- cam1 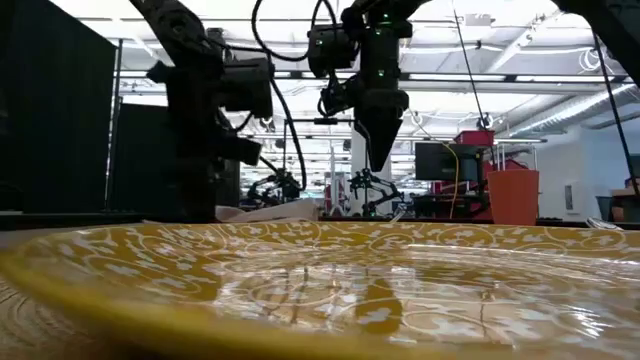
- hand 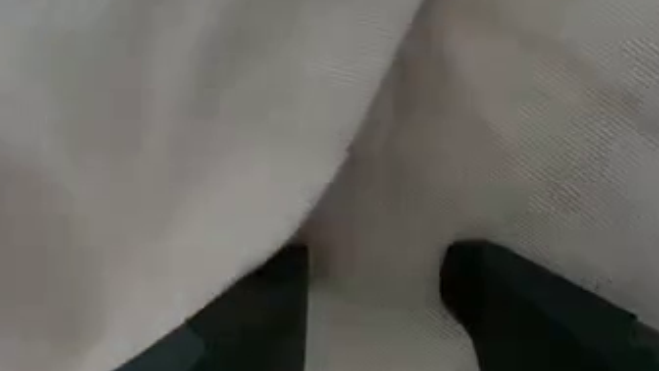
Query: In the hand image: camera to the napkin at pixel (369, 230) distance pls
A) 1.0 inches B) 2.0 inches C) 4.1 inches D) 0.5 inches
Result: C
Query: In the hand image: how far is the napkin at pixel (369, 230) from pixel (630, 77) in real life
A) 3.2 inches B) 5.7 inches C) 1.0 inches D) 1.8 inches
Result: D
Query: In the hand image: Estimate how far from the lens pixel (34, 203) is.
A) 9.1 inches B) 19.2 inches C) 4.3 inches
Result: C
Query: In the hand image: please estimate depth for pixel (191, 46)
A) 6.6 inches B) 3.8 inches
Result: B
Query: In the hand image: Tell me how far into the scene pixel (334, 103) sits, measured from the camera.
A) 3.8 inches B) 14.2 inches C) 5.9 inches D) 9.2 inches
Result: A
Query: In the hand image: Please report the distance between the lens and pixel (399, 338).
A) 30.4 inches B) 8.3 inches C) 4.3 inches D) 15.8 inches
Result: C
